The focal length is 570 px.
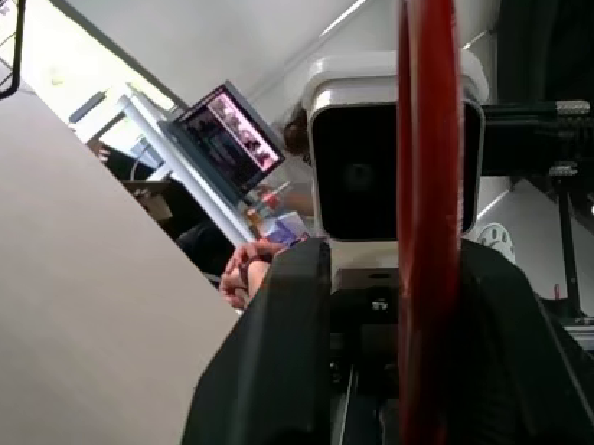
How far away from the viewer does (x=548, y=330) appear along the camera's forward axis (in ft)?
0.205

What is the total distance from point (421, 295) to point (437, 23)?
0.031 metres

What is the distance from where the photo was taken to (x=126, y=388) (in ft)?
1.062

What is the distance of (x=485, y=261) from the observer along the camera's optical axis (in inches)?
2.90

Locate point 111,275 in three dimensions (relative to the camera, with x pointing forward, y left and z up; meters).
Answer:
(0.432, 0.137, -0.040)

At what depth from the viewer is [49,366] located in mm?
278

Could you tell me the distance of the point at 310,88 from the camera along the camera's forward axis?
0.168m

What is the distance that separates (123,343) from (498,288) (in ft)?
1.085

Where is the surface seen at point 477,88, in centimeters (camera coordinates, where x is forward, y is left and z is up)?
(14.9, -4.8, 3.6)

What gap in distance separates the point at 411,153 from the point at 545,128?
0.091 metres

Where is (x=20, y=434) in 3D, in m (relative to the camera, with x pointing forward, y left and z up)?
(0.227, 0.107, -0.083)

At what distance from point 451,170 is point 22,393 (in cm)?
23.9

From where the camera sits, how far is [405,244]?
71 millimetres

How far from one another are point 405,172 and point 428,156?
0.011 metres

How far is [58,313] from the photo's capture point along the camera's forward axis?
32.5 centimetres

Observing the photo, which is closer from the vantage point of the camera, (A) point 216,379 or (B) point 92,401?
(A) point 216,379

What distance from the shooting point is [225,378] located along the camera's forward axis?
0.064 m

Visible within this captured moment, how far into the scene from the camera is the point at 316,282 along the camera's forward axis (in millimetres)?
69

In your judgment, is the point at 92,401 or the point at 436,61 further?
the point at 92,401
